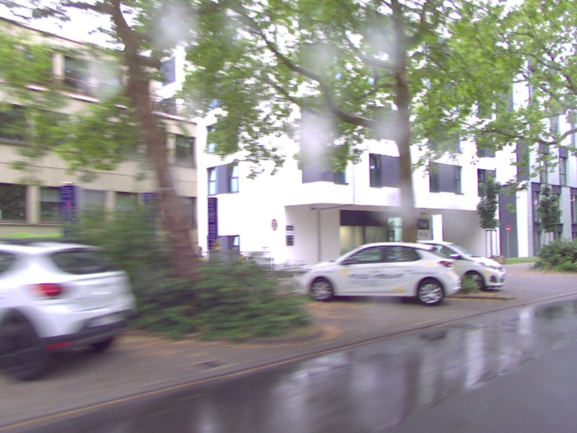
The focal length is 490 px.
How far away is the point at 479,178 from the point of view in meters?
40.4

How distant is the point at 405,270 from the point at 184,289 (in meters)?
6.01

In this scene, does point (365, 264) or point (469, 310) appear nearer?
point (469, 310)

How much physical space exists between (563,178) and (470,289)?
143 feet

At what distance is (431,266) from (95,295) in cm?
843

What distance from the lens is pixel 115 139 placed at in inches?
502

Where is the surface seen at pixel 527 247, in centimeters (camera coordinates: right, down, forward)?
(2073, 264, 4585)

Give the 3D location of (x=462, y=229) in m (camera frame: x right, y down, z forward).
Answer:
(14.58, 1.07, 43.70)

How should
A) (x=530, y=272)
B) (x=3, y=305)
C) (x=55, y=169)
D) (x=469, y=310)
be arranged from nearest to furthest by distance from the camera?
(x=3, y=305), (x=469, y=310), (x=55, y=169), (x=530, y=272)

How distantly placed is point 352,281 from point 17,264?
27.6 feet

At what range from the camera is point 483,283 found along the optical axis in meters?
15.2

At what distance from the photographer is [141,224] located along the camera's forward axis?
31.8 ft

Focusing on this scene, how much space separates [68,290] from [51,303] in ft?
0.84

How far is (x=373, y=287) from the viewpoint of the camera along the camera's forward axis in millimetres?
12185

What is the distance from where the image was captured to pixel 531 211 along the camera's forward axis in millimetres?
45557

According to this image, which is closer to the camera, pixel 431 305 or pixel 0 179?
pixel 431 305

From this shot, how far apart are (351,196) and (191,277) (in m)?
23.2

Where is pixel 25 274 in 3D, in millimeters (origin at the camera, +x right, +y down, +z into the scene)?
(-3052, 643, 5351)

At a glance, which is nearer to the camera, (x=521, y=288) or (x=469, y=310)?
(x=469, y=310)

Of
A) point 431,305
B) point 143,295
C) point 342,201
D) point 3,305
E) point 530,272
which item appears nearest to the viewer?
point 3,305

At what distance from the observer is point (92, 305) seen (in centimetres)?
562

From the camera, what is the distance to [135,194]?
8258mm

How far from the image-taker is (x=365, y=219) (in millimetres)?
36272
